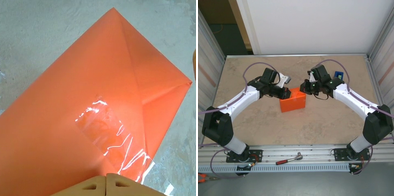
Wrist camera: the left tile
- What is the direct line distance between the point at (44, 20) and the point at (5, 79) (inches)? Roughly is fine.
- About 3 inches
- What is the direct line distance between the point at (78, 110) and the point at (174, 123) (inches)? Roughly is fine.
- About 11 inches
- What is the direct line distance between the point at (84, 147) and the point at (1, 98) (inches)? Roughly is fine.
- About 6 inches
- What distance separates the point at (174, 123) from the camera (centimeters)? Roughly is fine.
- About 33 centimeters
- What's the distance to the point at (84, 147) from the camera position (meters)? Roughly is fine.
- About 0.09 meters
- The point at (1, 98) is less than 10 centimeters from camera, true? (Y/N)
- N
